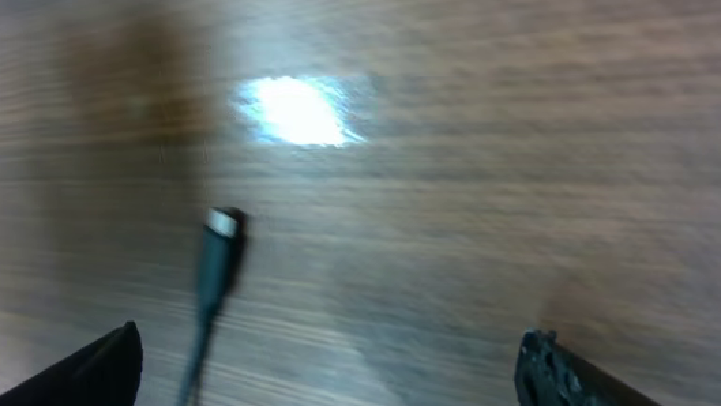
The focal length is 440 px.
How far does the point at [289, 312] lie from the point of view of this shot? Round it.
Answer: 0.13 m
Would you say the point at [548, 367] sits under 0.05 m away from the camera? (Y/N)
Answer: N
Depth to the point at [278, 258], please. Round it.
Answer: 0.13 m
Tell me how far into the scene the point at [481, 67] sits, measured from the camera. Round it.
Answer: 0.10 m
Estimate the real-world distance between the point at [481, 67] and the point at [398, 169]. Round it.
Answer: 0.03 m
